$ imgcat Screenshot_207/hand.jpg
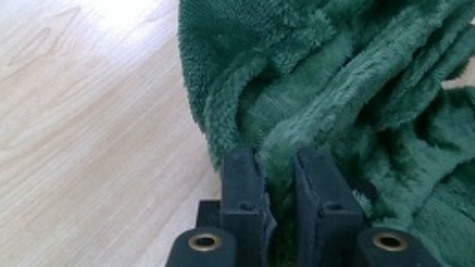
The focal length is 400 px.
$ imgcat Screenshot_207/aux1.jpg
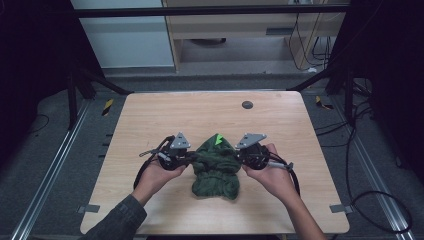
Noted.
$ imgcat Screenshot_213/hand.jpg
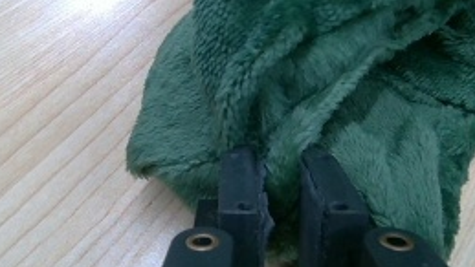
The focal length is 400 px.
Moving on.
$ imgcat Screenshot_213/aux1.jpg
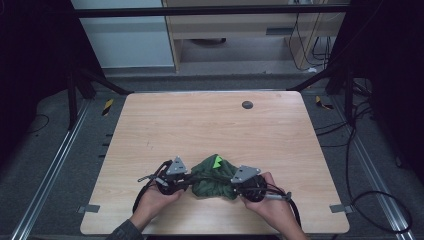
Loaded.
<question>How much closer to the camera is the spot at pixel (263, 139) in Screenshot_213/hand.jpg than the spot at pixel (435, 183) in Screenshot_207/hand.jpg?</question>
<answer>2.5 in</answer>
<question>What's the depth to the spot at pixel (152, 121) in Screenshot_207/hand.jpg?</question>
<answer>Roughly 8.8 in</answer>
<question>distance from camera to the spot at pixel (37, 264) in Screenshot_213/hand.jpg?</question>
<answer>Roughly 5.0 in</answer>
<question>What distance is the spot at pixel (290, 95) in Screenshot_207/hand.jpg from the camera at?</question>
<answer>Roughly 4.3 in</answer>
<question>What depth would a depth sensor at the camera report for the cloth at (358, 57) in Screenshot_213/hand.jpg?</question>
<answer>Roughly 4.4 in</answer>
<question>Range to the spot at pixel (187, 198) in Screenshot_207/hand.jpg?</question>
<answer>Roughly 7.8 in</answer>
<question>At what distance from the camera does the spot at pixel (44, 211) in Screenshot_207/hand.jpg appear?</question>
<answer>Roughly 7.7 in</answer>
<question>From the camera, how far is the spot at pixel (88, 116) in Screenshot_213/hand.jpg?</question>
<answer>Roughly 6.2 in</answer>
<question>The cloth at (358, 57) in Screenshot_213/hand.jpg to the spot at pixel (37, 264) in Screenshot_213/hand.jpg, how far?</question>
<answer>Roughly 4.7 in</answer>
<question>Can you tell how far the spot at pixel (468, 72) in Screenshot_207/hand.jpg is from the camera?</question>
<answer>Roughly 9.2 in</answer>
